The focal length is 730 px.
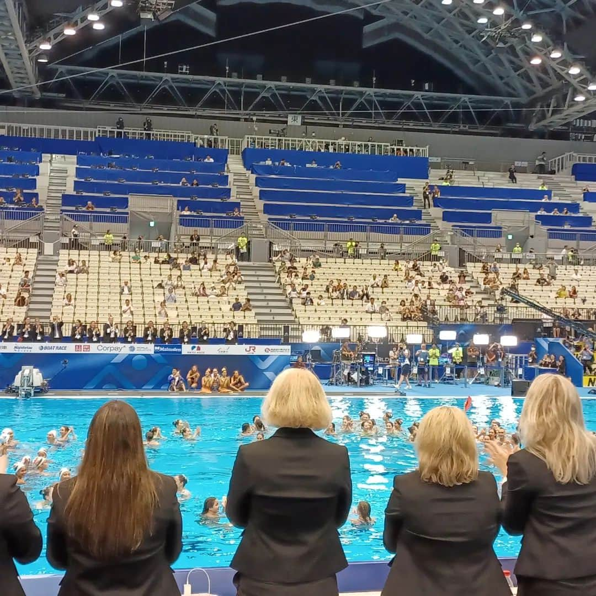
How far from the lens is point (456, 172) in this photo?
42969mm

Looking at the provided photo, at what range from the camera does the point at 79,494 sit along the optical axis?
113 inches

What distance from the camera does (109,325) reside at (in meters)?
22.3

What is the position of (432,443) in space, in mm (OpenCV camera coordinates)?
(580, 625, 3156)

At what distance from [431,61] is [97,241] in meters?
23.7

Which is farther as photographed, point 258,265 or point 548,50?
point 548,50

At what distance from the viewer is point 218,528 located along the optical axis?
9578 millimetres

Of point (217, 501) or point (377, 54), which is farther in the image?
point (377, 54)

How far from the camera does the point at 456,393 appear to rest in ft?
72.8

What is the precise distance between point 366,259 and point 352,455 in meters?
17.7

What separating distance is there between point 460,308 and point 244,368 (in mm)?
9095

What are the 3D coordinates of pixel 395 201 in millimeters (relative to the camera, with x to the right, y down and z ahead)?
(4933, -4877, 37188)

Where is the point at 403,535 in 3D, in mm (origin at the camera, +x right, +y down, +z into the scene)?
(469, 1052, 3258)

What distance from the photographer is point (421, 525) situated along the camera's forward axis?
3.16 m

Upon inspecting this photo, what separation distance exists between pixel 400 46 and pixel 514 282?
1923 cm

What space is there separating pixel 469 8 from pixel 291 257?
16.4m

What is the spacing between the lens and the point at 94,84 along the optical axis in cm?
4081

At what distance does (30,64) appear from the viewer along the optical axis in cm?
3459

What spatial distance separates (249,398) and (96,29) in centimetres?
2357

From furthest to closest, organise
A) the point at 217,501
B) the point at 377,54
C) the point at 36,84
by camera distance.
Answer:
1. the point at 377,54
2. the point at 36,84
3. the point at 217,501

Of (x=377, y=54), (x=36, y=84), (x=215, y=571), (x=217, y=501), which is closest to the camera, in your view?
(x=215, y=571)

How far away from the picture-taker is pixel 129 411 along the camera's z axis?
2941 millimetres

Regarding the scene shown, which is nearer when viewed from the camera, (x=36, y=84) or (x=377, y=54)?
(x=36, y=84)
